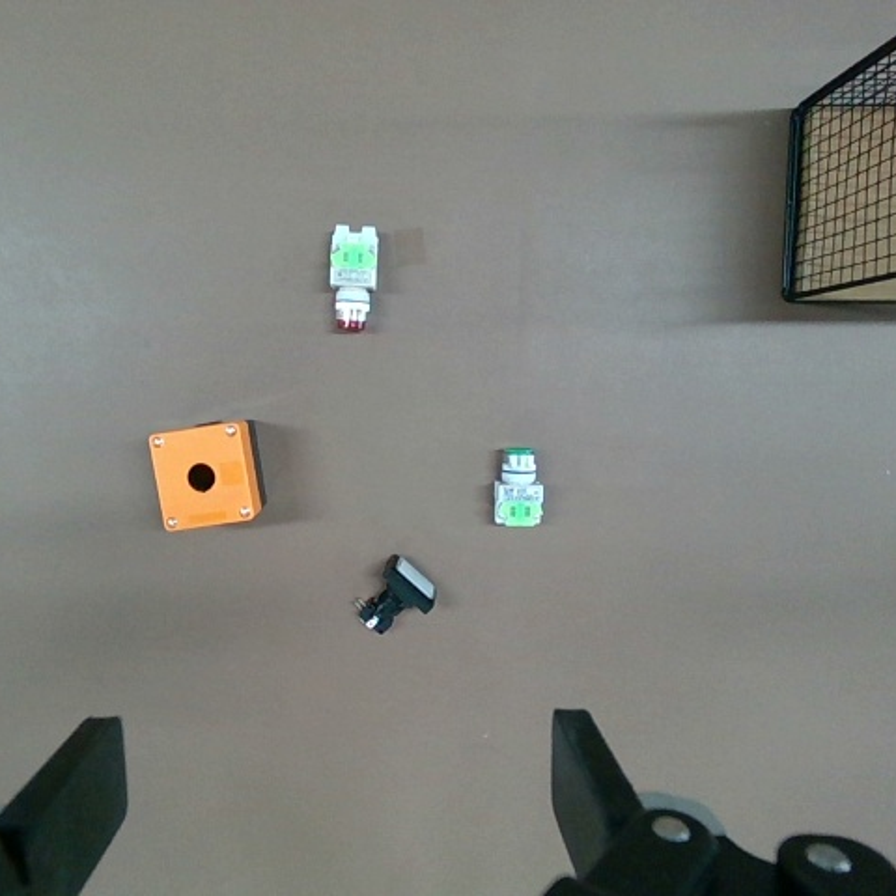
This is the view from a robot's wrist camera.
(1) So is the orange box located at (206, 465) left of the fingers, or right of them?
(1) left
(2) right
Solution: (1)
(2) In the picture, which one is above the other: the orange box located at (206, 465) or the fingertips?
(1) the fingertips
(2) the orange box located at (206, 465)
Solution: (2)
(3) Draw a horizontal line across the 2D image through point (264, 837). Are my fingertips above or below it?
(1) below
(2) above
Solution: (2)
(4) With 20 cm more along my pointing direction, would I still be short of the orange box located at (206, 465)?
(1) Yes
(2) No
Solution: (1)
